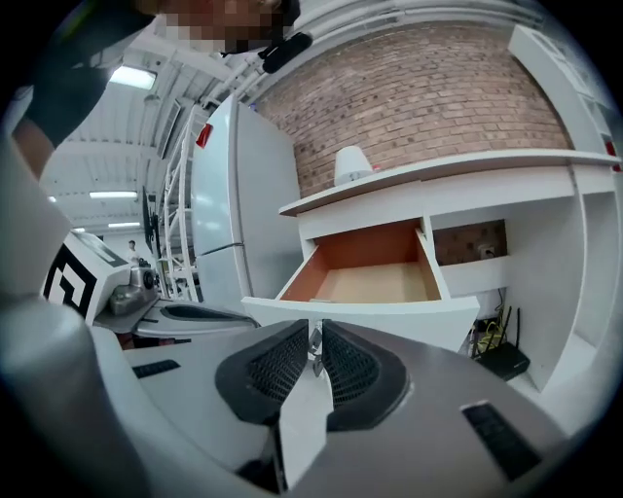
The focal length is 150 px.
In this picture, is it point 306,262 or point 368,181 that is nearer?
point 368,181

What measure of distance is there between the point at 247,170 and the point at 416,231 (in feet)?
2.23

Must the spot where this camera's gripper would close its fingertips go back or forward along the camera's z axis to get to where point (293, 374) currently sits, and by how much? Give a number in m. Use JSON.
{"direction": "back", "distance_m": 0.028}

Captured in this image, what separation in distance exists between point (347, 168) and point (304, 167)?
19.33 inches

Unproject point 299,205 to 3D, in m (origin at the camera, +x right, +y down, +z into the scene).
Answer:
(-0.032, -0.097, 0.340)

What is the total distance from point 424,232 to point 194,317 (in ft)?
1.29

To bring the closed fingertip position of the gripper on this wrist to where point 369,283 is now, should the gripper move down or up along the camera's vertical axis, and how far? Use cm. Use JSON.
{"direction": "down", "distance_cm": 4.1}

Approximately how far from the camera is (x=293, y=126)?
101.1 cm

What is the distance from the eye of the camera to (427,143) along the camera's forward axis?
0.58 metres

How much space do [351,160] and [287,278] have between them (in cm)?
66.2

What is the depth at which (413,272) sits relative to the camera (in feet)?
1.02

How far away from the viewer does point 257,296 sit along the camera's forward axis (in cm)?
56.6

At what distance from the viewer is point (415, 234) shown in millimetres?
309

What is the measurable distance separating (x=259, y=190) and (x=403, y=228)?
61.3 cm

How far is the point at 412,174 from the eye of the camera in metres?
0.23

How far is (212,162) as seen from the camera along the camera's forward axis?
56.5 cm

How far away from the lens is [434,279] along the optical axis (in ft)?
0.56

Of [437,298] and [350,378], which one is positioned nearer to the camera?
[350,378]

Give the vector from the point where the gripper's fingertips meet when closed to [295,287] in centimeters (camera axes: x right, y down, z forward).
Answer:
(-3.2, 3.8, 21.3)

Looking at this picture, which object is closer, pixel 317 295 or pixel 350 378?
pixel 350 378

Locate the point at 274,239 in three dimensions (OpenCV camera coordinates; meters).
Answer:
(-0.188, -0.033, 0.694)

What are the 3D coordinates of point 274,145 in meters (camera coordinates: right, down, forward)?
(-0.235, -0.613, 0.770)

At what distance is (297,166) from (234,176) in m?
0.63

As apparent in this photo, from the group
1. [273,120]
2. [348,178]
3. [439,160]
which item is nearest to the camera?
[439,160]

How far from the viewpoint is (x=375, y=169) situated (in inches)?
24.21

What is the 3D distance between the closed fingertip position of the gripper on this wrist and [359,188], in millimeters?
265

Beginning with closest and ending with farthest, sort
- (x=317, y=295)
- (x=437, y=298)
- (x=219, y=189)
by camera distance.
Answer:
(x=437, y=298) < (x=317, y=295) < (x=219, y=189)
